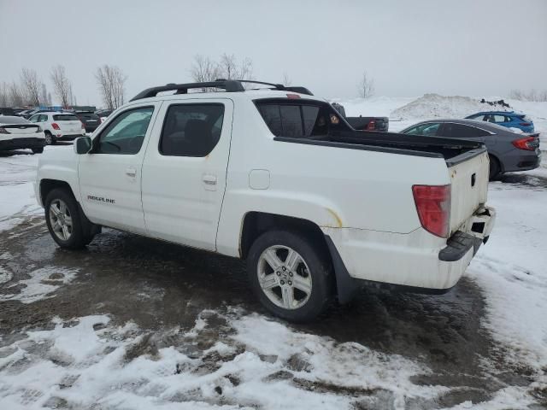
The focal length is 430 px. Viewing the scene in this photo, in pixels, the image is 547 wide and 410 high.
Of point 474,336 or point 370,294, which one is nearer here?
point 474,336

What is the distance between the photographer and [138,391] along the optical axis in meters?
2.64

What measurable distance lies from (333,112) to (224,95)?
139 cm

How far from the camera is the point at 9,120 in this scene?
643 inches

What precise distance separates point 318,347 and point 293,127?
2.00 metres

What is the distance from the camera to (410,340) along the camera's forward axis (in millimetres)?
3238

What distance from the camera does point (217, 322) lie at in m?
3.49

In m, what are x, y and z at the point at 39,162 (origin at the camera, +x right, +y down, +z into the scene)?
(-2.94, -0.53, 5.38)

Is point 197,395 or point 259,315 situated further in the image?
point 259,315

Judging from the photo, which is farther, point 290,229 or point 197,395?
point 290,229

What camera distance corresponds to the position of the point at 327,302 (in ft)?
10.8

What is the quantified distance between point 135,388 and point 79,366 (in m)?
0.51

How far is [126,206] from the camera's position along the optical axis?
4375 mm

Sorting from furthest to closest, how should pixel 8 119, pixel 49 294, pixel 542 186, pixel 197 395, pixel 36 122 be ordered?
pixel 36 122
pixel 8 119
pixel 542 186
pixel 49 294
pixel 197 395

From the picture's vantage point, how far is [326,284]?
3197mm

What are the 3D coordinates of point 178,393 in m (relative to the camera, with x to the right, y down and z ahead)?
(-0.58, 1.16, 2.62)

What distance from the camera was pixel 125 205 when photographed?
4383 millimetres

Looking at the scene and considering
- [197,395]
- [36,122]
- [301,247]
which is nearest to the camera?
[197,395]

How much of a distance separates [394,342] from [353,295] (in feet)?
1.51

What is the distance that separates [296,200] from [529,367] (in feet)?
6.37

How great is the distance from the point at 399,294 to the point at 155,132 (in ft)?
9.28

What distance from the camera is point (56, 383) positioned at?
2717 mm

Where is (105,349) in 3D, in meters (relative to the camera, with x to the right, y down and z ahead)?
(-1.21, 1.05, 3.09)
